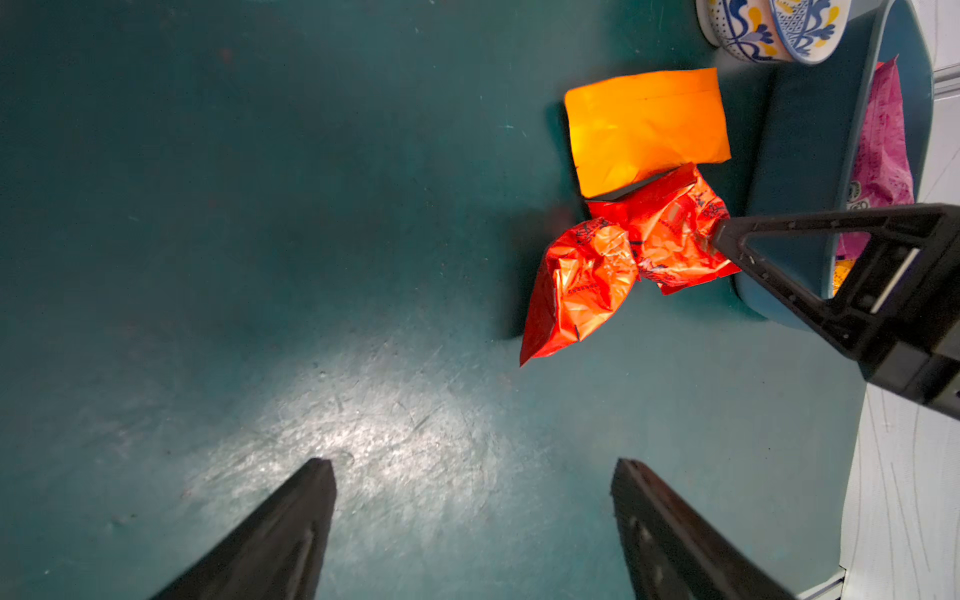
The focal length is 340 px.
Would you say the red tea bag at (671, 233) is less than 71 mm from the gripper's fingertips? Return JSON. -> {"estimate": false}
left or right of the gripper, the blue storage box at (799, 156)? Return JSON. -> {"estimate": "right"}
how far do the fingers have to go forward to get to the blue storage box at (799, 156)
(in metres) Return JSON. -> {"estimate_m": 0.203}
